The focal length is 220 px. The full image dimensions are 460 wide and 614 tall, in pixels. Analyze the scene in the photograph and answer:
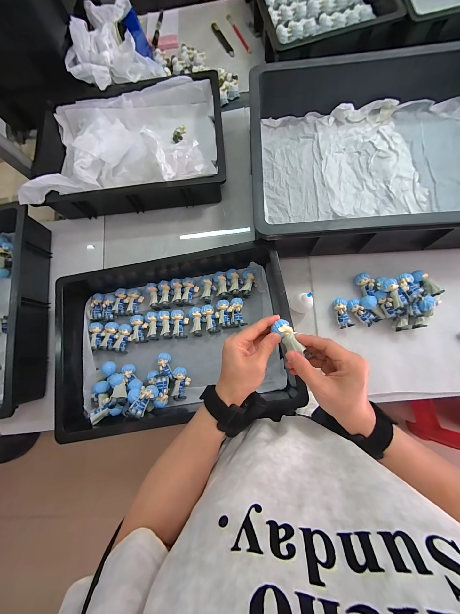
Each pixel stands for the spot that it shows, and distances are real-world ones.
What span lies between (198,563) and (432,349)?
0.532 meters

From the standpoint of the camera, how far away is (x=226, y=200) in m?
0.616

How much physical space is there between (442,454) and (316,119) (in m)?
1.330

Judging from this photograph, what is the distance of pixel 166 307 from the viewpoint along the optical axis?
0.502m

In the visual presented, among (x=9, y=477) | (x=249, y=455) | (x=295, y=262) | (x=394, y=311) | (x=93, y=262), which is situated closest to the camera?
(x=249, y=455)

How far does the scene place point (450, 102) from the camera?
1.784ft

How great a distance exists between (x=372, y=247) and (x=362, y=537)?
0.474 meters

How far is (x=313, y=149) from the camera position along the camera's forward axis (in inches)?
21.82

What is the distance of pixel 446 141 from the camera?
1.774 feet

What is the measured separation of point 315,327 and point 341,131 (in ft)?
1.634

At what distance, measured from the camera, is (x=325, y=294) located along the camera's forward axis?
1.597 feet

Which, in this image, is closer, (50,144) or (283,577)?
(283,577)

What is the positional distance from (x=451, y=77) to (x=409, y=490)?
822 mm

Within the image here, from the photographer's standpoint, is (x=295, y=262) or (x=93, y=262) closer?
(x=295, y=262)

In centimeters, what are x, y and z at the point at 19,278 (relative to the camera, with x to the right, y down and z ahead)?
(-42.3, -5.7, 44.9)

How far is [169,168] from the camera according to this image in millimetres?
483

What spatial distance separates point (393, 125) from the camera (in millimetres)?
552

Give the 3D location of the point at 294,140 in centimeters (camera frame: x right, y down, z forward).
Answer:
(16.4, -42.3, 56.7)

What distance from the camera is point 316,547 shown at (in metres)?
0.168

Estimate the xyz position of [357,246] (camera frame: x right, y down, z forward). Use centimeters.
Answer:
(26.7, -12.8, 46.9)

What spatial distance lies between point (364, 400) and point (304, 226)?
29.7 cm

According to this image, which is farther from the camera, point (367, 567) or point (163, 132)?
point (163, 132)

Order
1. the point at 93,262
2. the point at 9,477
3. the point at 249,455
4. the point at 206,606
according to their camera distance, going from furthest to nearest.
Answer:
the point at 9,477 → the point at 93,262 → the point at 249,455 → the point at 206,606
